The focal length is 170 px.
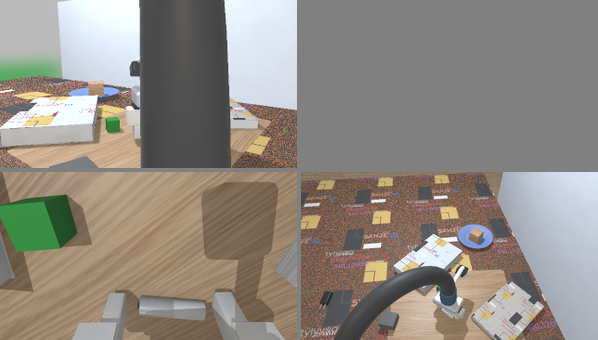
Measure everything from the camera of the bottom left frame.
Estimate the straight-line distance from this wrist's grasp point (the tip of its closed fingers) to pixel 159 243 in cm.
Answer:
4.6

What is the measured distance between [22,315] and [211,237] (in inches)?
6.61

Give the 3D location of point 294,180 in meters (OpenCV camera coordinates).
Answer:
(0.084, -0.043, 0.099)

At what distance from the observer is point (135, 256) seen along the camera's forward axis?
12.3cm

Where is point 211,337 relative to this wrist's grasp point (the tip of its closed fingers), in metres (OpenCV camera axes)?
(0.042, 0.040, 0.028)

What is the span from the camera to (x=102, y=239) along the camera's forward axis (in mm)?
118

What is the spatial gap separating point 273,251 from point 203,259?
47mm

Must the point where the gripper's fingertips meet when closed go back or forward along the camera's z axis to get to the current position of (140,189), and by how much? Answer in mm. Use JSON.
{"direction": "back", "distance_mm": 29}

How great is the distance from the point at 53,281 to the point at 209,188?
0.128 meters

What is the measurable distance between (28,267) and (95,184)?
0.082 meters

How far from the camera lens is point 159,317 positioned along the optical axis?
150mm

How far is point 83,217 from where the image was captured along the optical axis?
11.1 centimetres

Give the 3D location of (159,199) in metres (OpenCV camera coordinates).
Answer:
(0.006, -0.034, 0.105)

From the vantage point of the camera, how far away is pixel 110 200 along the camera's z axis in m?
0.106

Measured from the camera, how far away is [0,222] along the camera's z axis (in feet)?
0.372

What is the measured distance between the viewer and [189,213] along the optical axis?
0.357ft

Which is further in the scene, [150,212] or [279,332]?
[279,332]

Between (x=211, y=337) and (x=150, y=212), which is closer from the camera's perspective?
(x=150, y=212)

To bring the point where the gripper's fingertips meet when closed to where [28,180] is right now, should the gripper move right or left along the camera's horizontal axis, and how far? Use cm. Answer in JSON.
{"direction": "left", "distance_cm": 8.6}

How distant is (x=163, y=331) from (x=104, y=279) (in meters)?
0.074

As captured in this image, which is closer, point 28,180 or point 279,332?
point 28,180

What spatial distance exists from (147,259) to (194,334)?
0.089m

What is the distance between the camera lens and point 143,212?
109mm

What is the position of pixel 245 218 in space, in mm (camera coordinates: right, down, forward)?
(61, -24, 110)

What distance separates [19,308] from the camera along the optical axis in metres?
0.148
